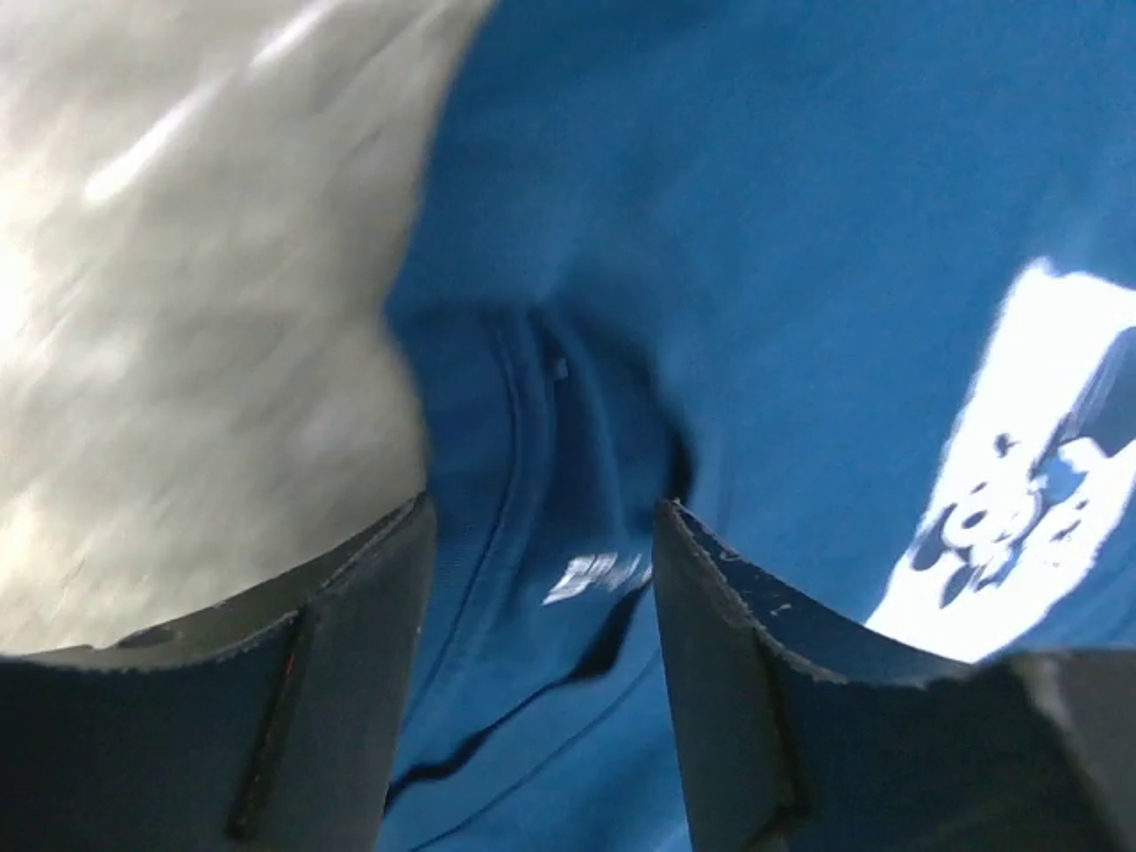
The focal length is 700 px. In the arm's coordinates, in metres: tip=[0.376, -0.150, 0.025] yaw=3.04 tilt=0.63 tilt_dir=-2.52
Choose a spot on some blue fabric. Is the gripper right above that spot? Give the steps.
Blue fabric: at (739, 249)
Where the gripper would land: (519, 492)
Offset right in the picture ~ 0.055 m
Offset up in the picture ~ 0.049 m
Picture right, in the arm's axes = (cos(yaw), sin(yaw)) = (cos(3.04), sin(3.04)) = (-0.995, 0.101)
Picture up, in the arm's axes = (-sin(yaw), cos(yaw)) = (-0.101, -0.995)
Move = offset right * picture right + offset up * picture up = 0.055 * (-0.995, 0.101) + 0.049 * (-0.101, -0.995) = (-0.060, -0.043) m
Goal = tip + move = (0.376, -0.150) + (-0.060, -0.043) = (0.316, -0.193) m
Length of the move = sqrt((-0.060)**2 + (-0.043)**2) = 0.074 m
Lined up (within 0.02 m)? 0.074 >= 0.02, so no
